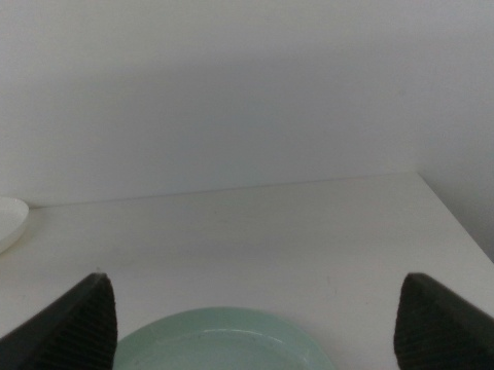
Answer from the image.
### To point the jaws dead-on at the mint bowl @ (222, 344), how much should they move horizontally and vertically in the tool frame? No need to be exact.
left by 1 cm, down by 18 cm

### What is the forward (approach-axis) distance from the jaw tips to the mint bowl? No need to be exact.
21 cm

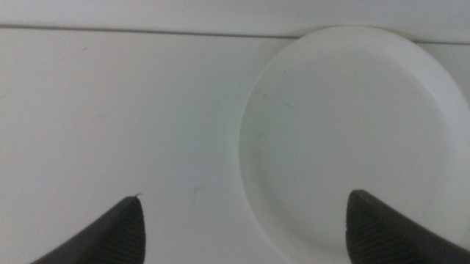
### What is the forward (approach-axis) distance from the jaw tips to the white bowl @ (345, 125)? No need to be exact.
15 cm

